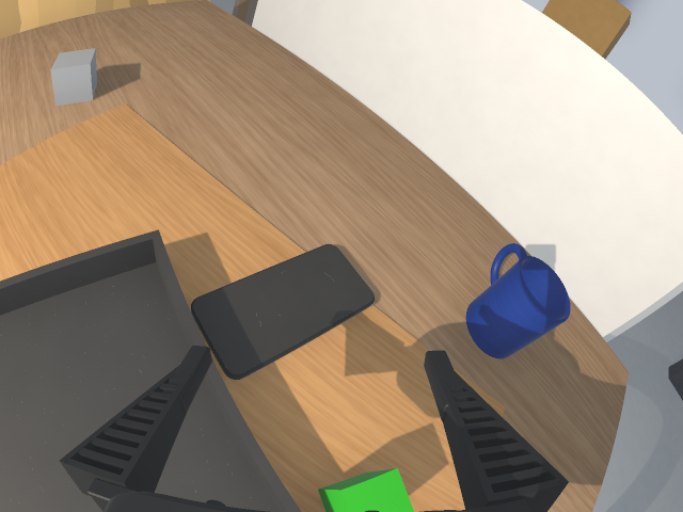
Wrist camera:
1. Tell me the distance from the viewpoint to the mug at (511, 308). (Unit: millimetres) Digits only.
279
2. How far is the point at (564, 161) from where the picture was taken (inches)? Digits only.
19.9
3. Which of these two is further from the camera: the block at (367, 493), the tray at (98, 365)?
tray
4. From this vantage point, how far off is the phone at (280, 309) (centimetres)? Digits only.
26.4
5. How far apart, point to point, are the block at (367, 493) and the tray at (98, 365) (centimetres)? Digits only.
19.2
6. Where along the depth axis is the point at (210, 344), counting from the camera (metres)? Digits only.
0.229
